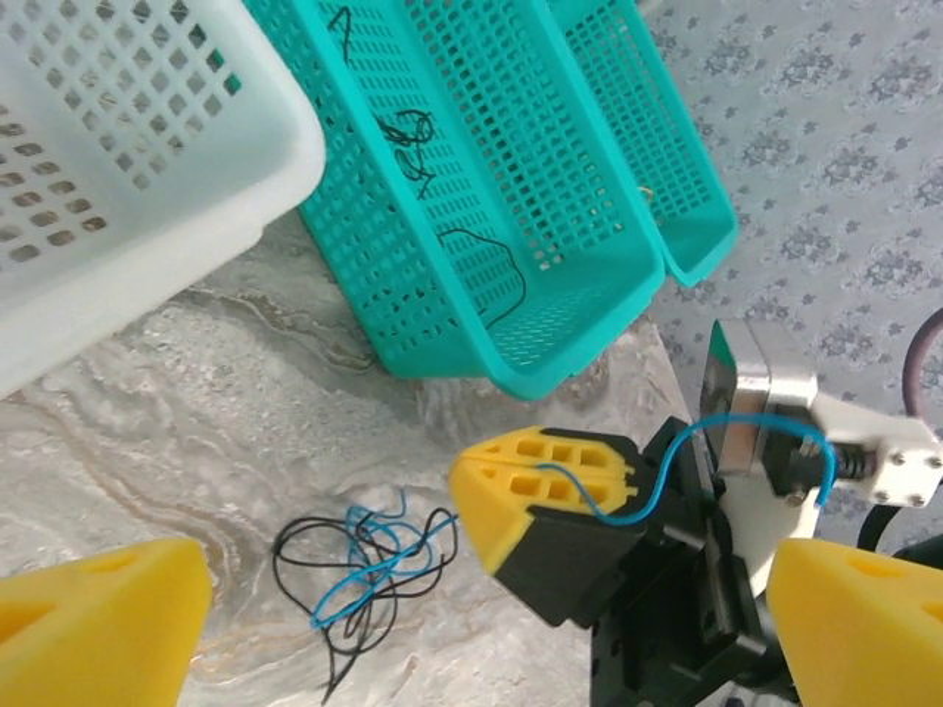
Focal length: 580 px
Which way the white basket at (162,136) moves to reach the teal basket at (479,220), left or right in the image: right.
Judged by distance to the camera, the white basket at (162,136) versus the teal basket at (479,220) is closer.
